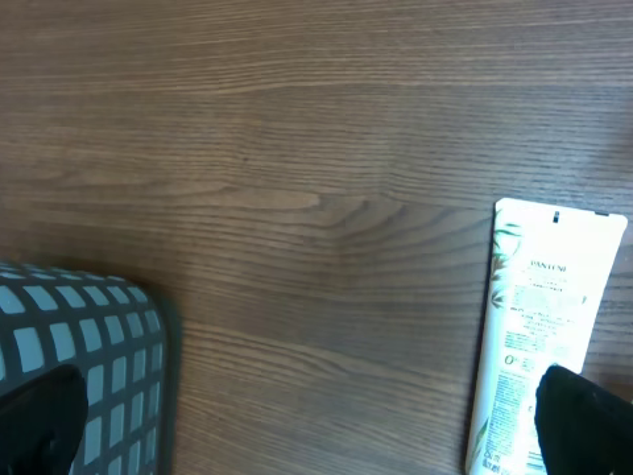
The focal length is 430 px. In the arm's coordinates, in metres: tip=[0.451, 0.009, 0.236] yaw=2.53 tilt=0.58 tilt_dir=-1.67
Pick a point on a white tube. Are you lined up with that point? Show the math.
White tube: pixel (541, 331)
Spot straight below the gripper: (400, 297)
Error right in the image: about 0.090 m
Error up in the image: about -0.017 m
Image right, in the arm's axes = (cos(yaw), sin(yaw)) = (cos(2.53), sin(2.53)) = (-0.819, 0.574)
Image up, in the arm's axes = (-sin(yaw), cos(yaw)) = (-0.574, -0.819)
Move = error right * image right + error up * image up = 0.090 * (-0.819, 0.574) + (-0.017) * (-0.574, -0.819) = (-0.064, 0.066) m
Goal = tip + move = (0.451, 0.009) + (-0.064, 0.066) = (0.387, 0.075) m
Length of the move = sqrt((-0.064)^2 + 0.066^2) = 0.092 m
Lined up (within 0.02 m)? 0.092 >= 0.02, so no
